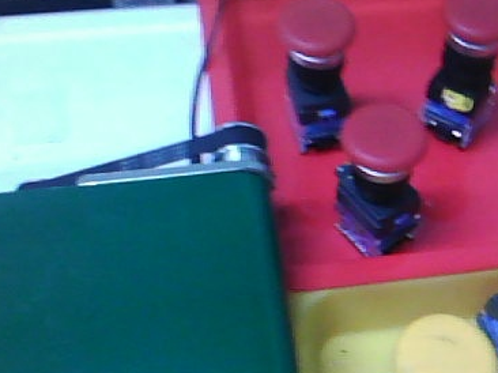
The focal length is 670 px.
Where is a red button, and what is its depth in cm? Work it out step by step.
Position in the image: (316, 26)
Endpoints: (279, 26), (354, 26)
Span in the image = 354 − 279 = 75 px
Real span ≈ 3.6 cm
Distance from the camera = focal length × real span ÷ span in the image = 670 × 3.6 ÷ 75 = 32.2 cm
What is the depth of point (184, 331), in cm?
25.1
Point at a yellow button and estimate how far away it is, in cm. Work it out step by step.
Position in the image: (446, 360)
Endpoints: (396, 364), (497, 364)
Span in the image = 497 − 396 = 101 px
Real span ≈ 3.6 cm
Distance from the camera = focal length × real span ÷ span in the image = 670 × 3.6 ÷ 101 = 23.9 cm
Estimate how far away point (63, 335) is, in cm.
24.9
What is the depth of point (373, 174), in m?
0.291
